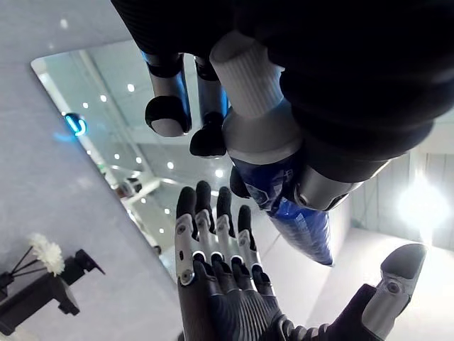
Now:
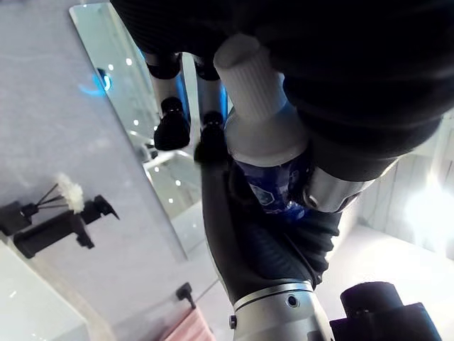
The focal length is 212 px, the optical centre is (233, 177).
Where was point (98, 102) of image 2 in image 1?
[71, 148]
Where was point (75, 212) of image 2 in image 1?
[55, 274]
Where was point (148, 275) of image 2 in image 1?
[146, 326]
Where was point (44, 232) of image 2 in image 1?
[22, 303]
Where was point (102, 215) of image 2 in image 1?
[86, 272]
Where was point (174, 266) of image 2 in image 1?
[173, 309]
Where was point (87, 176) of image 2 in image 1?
[65, 230]
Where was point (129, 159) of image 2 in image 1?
[110, 204]
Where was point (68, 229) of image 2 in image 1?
[48, 294]
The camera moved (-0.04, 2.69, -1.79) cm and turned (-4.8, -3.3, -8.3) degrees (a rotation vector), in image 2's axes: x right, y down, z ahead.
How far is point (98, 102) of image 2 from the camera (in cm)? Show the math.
Same point in image 1: (71, 148)
Lens distortion: small
With the camera's turn undone = (71, 148) rotated by (4.8, 3.3, 8.3) degrees = (94, 109)
Shift in y = 109 - 102 = 7 px, too small to triangulate
Depth ~ 49.0 cm
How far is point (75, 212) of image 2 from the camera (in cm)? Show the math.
Same point in image 1: (55, 274)
Lens distortion: small
With the camera's turn undone = (55, 274) rotated by (4.8, 3.3, 8.3) degrees = (70, 226)
Shift in y = 226 - 212 = 14 px
Pixels from centre = 226 - 177 = 49 px
Depth = (focal length * move down - pixels from centre * move ahead) / shift = (212 * 2.69 - 49 * (-1.79)) / 14 = (570.28 - (-87.71)) / 14 = 657.99 / 14 = 47.0 cm
